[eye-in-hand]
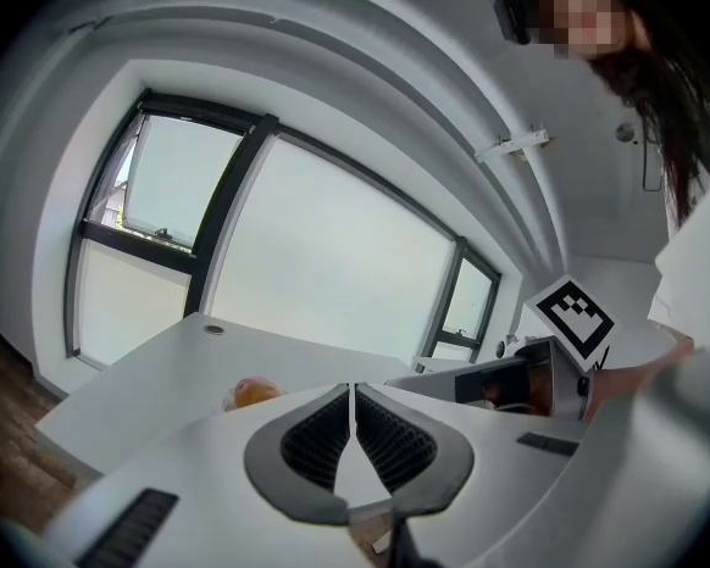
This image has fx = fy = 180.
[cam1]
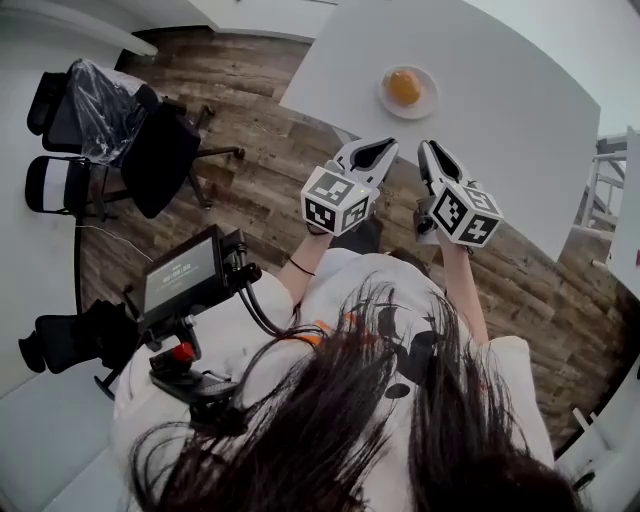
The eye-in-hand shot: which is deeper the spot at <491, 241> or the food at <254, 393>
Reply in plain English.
Comparing the spot at <491, 241> with the food at <254, 393>, the object at greater depth is the spot at <491, 241>.
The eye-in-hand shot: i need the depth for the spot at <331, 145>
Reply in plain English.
The spot at <331, 145> lies at roughly 0.944 m from the camera.
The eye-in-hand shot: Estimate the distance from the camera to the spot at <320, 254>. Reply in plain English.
The z-distance from the camera to the spot at <320, 254> is 1.060 m.
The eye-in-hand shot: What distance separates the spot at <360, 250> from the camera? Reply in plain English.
The z-distance from the camera to the spot at <360, 250> is 1.164 m.
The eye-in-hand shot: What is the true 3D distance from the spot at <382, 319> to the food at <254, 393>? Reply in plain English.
The segment joining the spot at <382, 319> and the food at <254, 393> has a length of 1.127 m.
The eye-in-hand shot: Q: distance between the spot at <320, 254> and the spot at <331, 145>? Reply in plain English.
The 3D distance between the spot at <320, 254> and the spot at <331, 145> comes to 0.657 m.
